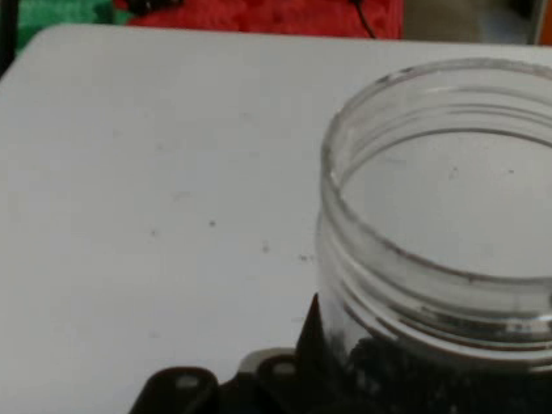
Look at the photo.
Question: Estimate the real-world distance between pixel [317, 83] and pixel [299, 77].
(a) 28 millimeters (b) 17 millimeters
Answer: (b)

Question: I need to know which is nearer the camera, pixel [299, 77] or pixel [206, 322].
(a) pixel [299, 77] (b) pixel [206, 322]
Answer: (b)

Question: What distance is pixel [59, 286] from the camera at?
(a) 1710 millimeters (b) 452 millimeters (c) 1097 millimeters (d) 704 millimeters
Answer: (b)

Question: How far away does pixel [161, 211] sit from the point where this was shot?
(a) 503 millimeters (b) 708 millimeters
Answer: (a)

Question: How far is pixel [196, 300] from me, looking through this camera?
(a) 290 millimeters (b) 192 millimeters (c) 440 millimeters (d) 667 millimeters
Answer: (c)

Question: Which is nearest the camera out of pixel [239, 307] and pixel [317, 83]?
(a) pixel [317, 83] (b) pixel [239, 307]
Answer: (b)

Question: Straight-line distance, pixel [59, 286] to pixel [206, 322]?
(a) 89 millimeters (b) 191 millimeters (c) 42 millimeters
Answer: (a)

Question: What distance is there between pixel [196, 300] and pixel [239, 307]?
(a) 46 millimeters (b) 25 millimeters
Answer: (b)

